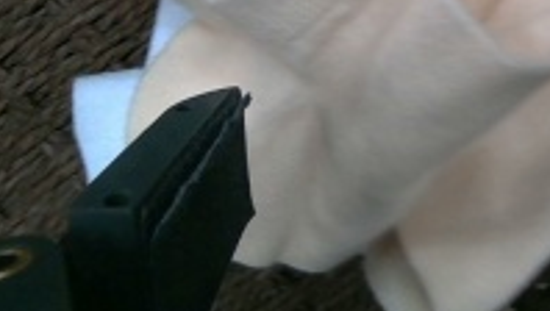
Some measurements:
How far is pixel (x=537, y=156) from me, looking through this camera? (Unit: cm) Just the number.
13.5
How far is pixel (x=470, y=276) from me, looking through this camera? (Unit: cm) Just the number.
13.1
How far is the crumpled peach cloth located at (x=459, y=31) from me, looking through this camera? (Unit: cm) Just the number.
10.0
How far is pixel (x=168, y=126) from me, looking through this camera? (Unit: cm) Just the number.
9.0
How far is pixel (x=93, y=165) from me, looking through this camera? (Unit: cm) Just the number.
16.6
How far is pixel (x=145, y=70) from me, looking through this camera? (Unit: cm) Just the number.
16.3
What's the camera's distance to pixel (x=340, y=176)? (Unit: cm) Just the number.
13.0
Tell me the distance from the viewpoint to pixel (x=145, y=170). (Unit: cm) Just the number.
7.8
